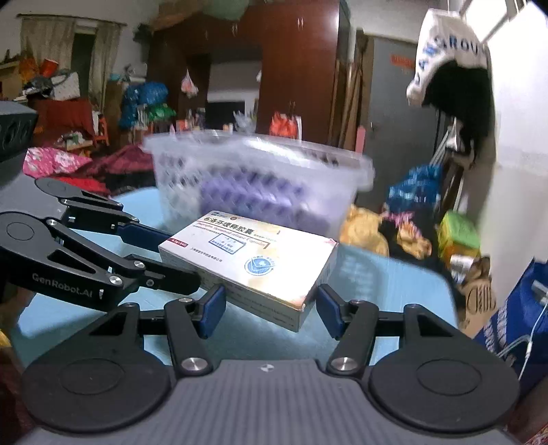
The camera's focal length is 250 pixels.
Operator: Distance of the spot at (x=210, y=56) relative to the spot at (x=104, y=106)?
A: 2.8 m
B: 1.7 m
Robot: B
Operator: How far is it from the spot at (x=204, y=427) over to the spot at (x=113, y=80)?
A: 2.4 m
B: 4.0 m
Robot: B
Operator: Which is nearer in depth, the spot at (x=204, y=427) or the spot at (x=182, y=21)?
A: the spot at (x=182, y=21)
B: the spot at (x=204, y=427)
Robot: B
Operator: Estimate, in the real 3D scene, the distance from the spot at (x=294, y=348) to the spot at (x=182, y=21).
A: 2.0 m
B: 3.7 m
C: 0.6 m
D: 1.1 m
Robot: B
